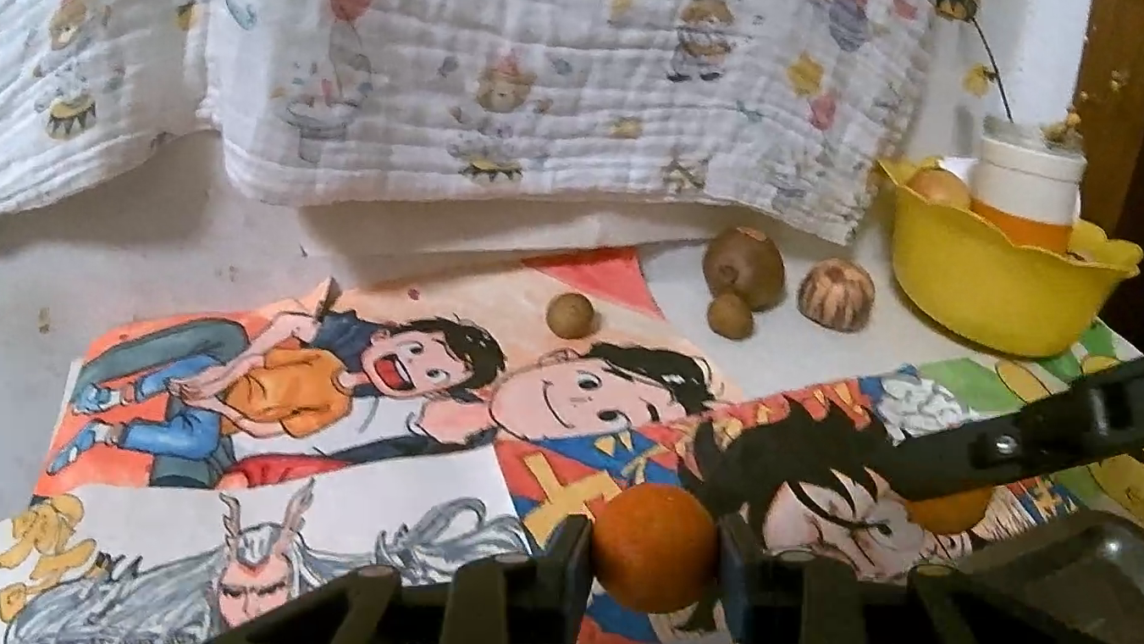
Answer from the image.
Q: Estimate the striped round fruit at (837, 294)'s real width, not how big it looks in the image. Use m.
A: 0.051
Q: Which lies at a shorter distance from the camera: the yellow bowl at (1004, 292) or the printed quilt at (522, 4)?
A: printed quilt
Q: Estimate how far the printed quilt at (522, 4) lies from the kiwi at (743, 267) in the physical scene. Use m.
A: 0.214
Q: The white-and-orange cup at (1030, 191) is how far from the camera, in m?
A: 0.359
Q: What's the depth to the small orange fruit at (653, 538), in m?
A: 0.139
